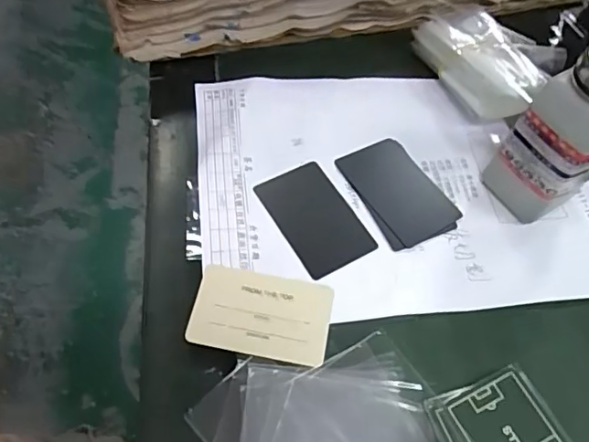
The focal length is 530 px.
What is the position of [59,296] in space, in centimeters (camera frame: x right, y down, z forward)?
(-53.2, 17.1, 120.9)

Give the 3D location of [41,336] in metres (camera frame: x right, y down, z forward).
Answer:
(-0.539, 0.247, 1.138)

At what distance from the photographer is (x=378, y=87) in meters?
0.449

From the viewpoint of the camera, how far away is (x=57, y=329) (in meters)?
1.156

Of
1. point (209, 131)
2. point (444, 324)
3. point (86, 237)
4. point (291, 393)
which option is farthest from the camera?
point (86, 237)

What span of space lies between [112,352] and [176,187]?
88.2 cm

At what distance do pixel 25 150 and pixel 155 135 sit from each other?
1143mm

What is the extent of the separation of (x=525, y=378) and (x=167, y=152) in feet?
0.972

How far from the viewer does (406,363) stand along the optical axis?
1.066 ft

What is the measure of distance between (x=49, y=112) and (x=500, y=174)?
1.372 m

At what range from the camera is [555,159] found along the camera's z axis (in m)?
0.340

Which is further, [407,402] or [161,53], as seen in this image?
[161,53]

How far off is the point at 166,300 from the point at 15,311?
0.966m

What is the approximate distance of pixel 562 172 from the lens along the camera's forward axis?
340 mm

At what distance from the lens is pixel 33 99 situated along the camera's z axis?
1.477m

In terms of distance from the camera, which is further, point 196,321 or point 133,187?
point 133,187

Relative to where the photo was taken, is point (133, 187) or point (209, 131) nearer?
point (209, 131)

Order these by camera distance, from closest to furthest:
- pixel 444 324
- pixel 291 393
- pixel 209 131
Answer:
pixel 291 393
pixel 444 324
pixel 209 131

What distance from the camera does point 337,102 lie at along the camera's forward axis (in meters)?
0.435

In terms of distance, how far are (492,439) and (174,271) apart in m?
0.217

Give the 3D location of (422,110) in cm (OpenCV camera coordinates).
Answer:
(10.5, -9.1, 44.0)

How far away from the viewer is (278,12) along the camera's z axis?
1.466 feet

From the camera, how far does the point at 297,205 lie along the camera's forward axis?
0.381 metres
